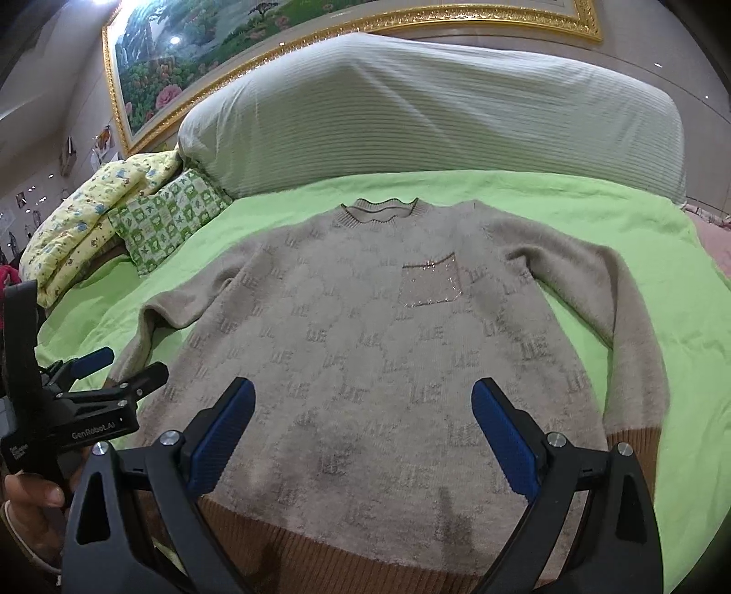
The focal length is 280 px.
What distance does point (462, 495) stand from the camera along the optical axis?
135 mm

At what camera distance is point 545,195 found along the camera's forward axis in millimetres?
415

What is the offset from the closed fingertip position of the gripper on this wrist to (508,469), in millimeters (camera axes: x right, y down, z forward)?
(46, 18, -57)

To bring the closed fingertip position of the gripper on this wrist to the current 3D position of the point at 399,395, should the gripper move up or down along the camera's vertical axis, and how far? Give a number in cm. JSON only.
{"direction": "down", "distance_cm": 3.5}

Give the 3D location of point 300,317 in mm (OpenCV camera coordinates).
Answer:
(-73, 15, 321)

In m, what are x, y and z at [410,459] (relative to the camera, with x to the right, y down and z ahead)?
(0.030, 0.103, 0.166)

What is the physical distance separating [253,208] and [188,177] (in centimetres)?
27.7

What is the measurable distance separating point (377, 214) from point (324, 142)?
0.228 metres

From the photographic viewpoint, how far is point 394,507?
140 mm

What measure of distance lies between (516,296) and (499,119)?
40.3 centimetres

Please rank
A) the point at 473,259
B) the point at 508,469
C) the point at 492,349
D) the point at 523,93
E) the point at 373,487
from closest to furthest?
1. the point at 508,469
2. the point at 373,487
3. the point at 492,349
4. the point at 473,259
5. the point at 523,93

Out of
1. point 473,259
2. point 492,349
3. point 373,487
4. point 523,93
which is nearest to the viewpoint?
point 373,487

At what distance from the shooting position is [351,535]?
130 millimetres

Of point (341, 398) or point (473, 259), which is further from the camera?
point (473, 259)

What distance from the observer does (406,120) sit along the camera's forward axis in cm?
46.6

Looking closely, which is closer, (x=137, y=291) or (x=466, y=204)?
(x=466, y=204)

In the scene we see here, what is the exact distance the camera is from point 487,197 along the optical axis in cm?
45.3

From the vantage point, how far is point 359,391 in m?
0.226

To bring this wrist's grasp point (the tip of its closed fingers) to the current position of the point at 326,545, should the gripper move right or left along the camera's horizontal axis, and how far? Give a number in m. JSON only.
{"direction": "left", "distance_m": 0.024}

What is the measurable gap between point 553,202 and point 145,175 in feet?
3.385

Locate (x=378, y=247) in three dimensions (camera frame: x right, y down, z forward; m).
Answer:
(0.020, -0.083, 0.412)

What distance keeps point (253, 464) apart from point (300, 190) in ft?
1.923

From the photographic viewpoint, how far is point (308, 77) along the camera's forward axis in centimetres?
44.1

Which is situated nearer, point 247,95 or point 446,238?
point 446,238

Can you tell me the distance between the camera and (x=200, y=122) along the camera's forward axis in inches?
22.42

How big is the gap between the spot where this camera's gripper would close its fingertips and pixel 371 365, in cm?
11.9

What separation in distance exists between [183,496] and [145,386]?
0.146 m
